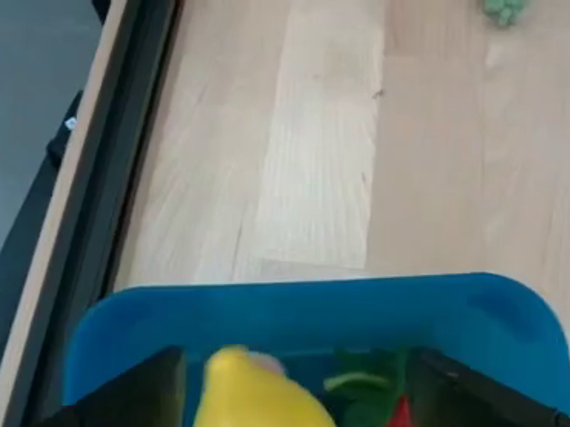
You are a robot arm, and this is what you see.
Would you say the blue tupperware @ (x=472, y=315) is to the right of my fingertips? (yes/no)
Yes
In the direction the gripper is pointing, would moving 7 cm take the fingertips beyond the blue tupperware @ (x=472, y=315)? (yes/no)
Yes
